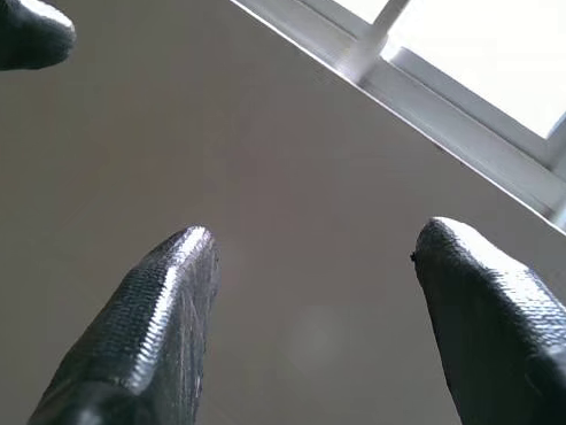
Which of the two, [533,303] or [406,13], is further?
[406,13]

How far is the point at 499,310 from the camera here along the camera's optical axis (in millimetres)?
67

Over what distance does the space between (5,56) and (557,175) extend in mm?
376

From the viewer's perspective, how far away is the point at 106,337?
6.2cm

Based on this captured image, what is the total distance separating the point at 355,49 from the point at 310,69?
6.9 cm

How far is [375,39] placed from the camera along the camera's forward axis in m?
0.365

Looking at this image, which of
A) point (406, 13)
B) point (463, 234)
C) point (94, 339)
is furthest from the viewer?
point (406, 13)

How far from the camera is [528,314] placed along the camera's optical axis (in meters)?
0.065

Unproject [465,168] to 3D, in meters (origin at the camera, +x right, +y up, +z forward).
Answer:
(0.116, 0.028, 0.298)

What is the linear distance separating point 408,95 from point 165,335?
36.7 cm

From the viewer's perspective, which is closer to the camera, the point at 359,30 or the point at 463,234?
the point at 463,234

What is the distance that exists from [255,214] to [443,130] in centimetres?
17.6

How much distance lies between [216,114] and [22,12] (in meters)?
0.210

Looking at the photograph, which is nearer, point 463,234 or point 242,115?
point 463,234

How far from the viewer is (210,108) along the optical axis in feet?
1.101

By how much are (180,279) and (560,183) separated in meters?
0.373

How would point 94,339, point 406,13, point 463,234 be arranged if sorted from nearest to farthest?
point 94,339, point 463,234, point 406,13

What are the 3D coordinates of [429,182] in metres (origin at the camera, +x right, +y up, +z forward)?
(0.095, 0.020, 0.301)

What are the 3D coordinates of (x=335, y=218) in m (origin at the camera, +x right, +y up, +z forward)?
(0.035, -0.004, 0.315)

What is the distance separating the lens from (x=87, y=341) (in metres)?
0.062

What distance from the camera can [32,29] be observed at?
13.1 cm

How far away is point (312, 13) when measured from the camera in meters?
0.410

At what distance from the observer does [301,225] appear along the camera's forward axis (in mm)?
321
